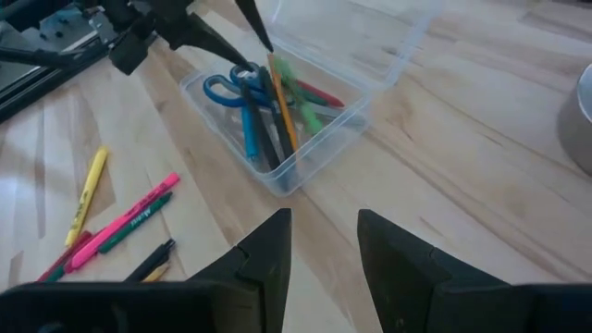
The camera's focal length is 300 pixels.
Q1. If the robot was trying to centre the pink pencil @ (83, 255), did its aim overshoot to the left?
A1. no

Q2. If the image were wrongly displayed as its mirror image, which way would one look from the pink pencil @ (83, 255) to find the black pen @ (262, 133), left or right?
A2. left

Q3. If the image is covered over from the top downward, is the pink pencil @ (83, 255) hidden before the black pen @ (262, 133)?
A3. no

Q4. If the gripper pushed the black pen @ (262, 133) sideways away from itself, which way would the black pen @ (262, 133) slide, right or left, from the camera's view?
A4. left

